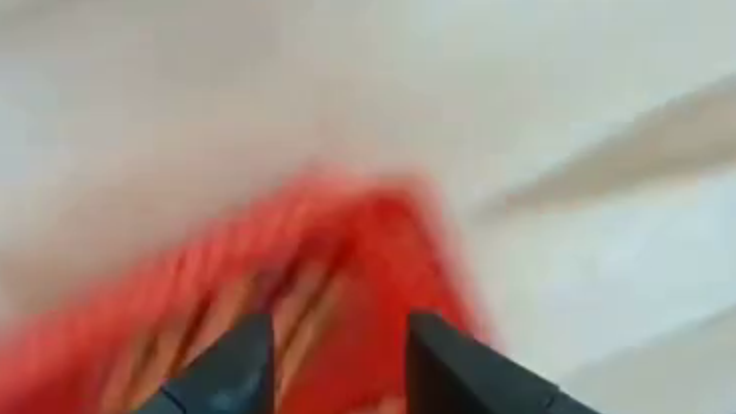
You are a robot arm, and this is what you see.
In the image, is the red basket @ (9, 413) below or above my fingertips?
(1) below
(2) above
(1) below
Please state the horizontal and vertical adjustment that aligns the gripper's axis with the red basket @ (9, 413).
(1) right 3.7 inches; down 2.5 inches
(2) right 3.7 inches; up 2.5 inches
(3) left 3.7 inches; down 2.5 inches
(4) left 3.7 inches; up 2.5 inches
(3) left 3.7 inches; down 2.5 inches
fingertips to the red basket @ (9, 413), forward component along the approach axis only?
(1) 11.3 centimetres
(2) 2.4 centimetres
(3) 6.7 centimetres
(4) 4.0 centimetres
(3) 6.7 centimetres
